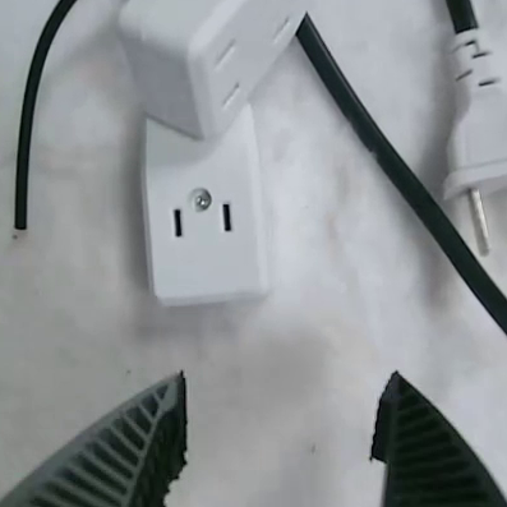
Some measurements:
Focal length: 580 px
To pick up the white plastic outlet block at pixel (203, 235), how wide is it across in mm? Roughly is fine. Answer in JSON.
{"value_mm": 29}
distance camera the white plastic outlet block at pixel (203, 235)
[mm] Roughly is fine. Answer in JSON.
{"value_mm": 136}
